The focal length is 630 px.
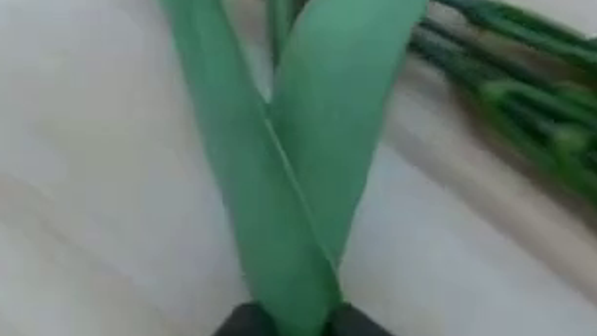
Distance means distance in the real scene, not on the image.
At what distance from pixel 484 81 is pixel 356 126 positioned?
2.4 cm

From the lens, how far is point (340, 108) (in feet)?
0.373

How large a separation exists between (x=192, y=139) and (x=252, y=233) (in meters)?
0.023

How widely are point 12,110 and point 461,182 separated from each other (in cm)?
8.7

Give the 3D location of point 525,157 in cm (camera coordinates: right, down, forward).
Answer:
(4.1, -0.2, 11.9)

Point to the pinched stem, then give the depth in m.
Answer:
[289,163], 0.111 m

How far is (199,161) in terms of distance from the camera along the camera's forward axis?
11.9 cm

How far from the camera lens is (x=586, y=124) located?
113 mm

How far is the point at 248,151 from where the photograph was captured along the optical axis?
0.112m

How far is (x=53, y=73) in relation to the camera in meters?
0.122

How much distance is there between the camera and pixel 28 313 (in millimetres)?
112

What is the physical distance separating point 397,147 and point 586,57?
0.034m

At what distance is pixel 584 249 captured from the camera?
117mm

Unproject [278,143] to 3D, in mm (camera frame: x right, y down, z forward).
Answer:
(-4, -4, 111)

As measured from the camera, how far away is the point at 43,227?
11.5cm
